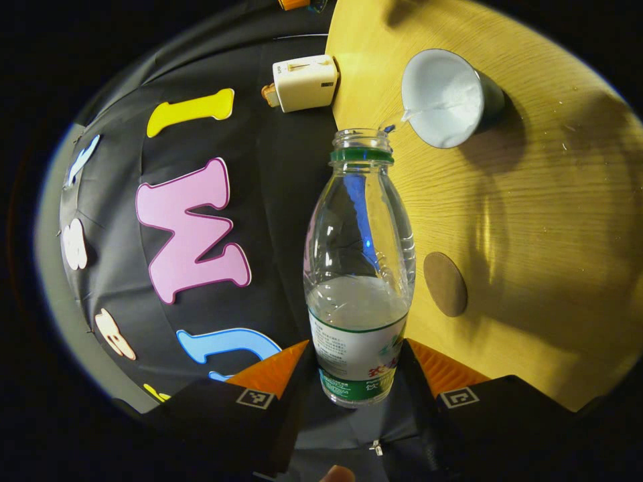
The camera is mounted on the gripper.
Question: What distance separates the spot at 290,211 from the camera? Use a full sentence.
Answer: The z-distance from the camera to the spot at 290,211 is 54.2 cm.

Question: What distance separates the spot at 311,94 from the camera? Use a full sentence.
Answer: The z-distance from the camera to the spot at 311,94 is 46.1 cm.

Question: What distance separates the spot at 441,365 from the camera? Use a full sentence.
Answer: The z-distance from the camera to the spot at 441,365 is 8.8 cm.

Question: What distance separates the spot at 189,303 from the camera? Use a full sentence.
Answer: The z-distance from the camera to the spot at 189,303 is 47.6 cm.

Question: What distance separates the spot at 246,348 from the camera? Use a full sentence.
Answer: The z-distance from the camera to the spot at 246,348 is 48.8 cm.

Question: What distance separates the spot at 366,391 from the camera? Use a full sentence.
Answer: The z-distance from the camera to the spot at 366,391 is 11.0 cm.

